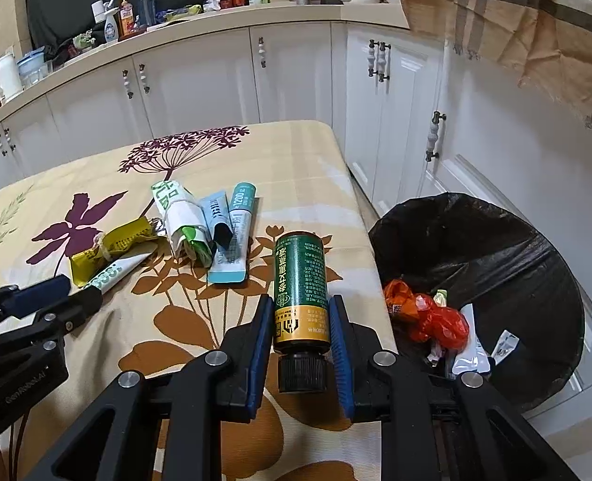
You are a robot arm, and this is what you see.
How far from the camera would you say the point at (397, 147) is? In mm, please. 746 millimetres
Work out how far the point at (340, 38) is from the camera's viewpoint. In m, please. 0.862 metres
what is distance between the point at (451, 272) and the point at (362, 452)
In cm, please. 31.9 centimetres
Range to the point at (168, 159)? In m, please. 0.301 metres
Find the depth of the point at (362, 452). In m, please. 0.100 metres
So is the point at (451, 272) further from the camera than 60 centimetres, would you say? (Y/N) N
